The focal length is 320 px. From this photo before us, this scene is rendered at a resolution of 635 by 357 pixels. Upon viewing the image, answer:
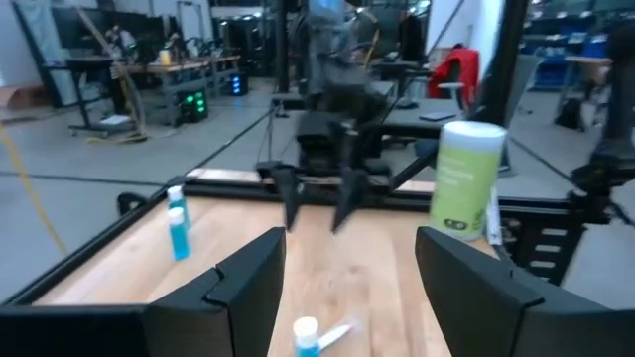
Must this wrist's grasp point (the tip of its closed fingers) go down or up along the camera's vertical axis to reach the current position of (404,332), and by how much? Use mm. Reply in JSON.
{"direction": "down", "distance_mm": 185}

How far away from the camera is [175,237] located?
555mm

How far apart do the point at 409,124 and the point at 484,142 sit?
730 millimetres

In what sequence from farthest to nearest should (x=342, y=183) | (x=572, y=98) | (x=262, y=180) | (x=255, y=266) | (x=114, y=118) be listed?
1. (x=572, y=98)
2. (x=114, y=118)
3. (x=262, y=180)
4. (x=342, y=183)
5. (x=255, y=266)

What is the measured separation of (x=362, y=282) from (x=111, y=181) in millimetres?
3204

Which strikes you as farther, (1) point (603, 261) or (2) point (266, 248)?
(1) point (603, 261)

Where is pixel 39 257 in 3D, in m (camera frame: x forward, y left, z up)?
(1.972, 1.742, -0.469)

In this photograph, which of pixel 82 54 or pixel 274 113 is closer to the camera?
pixel 274 113

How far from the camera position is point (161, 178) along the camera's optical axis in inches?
122.60

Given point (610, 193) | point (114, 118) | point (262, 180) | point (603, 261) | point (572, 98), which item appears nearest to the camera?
point (262, 180)

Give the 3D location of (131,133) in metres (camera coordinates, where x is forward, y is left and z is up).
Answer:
(4.401, 2.602, 0.667)

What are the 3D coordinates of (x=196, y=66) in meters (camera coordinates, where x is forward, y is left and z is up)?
(5.234, 2.016, 1.879)

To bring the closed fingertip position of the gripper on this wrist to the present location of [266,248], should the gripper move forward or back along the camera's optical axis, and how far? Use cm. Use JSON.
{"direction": "back", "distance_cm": 2.3}

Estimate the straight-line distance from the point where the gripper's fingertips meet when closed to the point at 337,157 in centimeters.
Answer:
30.9

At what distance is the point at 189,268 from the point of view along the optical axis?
54.9 centimetres

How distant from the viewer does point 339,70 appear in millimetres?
462

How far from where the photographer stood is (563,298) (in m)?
0.06

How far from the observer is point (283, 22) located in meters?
1.31

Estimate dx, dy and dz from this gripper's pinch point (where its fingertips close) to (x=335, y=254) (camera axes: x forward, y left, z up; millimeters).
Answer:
(483, -19, -115)

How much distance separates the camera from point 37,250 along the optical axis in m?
2.04

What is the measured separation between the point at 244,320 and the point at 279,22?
1422 millimetres

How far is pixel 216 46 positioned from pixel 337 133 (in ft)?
20.68

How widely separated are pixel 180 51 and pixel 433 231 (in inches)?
233.83

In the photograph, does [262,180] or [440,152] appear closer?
[262,180]

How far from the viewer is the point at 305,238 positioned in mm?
636

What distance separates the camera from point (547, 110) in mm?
5548

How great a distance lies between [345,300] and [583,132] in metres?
5.88
